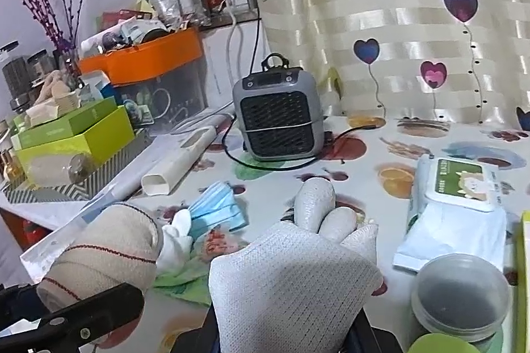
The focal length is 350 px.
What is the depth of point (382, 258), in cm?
32.3
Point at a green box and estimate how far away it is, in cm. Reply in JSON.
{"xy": [80, 119], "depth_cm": 57.6}
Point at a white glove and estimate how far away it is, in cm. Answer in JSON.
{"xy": [289, 295], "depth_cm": 10.0}
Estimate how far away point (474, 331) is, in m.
0.177
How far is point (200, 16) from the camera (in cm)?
69.0
